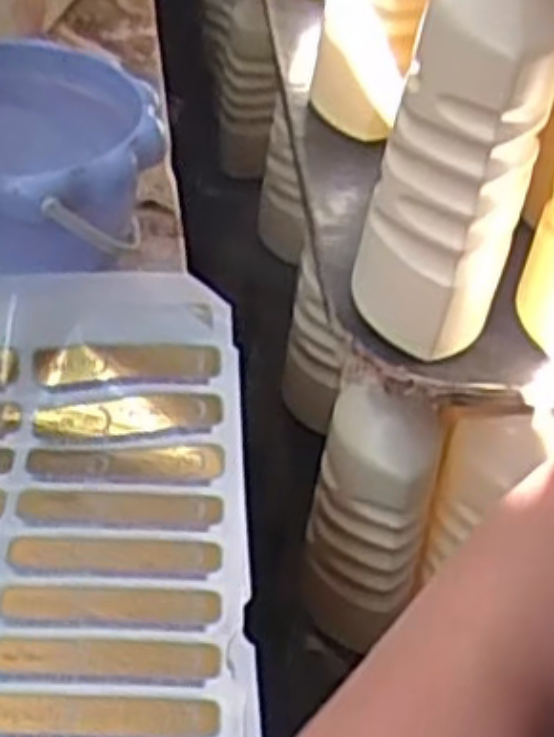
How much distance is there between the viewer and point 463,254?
57.1cm

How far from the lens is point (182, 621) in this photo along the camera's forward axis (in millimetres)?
496

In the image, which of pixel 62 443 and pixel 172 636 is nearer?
pixel 172 636

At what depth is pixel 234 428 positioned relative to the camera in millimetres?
577

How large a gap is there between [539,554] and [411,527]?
0.388 meters

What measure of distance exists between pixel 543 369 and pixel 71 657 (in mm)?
324

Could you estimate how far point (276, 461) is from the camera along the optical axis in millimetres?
1127

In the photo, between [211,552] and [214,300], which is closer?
[211,552]

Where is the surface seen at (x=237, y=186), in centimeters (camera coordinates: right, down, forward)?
(-4.3, -20.2, 133.3)

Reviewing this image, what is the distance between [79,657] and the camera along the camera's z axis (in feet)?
1.562

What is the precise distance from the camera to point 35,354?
23.23 inches

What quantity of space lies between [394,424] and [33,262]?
241 millimetres

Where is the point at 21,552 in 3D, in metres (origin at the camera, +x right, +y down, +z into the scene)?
(-0.114, 0.083, 0.521)

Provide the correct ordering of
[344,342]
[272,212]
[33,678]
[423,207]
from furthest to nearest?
1. [272,212]
2. [344,342]
3. [423,207]
4. [33,678]

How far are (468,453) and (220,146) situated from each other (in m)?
0.679

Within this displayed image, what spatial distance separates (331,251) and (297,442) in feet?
1.475

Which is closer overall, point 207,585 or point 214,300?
point 207,585

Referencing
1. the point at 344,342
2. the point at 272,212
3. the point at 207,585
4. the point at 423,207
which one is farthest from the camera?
the point at 272,212

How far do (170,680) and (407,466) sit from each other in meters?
0.268

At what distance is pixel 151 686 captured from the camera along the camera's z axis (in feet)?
1.531

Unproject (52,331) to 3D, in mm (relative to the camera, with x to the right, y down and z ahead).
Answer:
(-111, -18, 589)

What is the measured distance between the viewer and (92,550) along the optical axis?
526 millimetres

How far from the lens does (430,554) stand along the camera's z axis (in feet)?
2.482
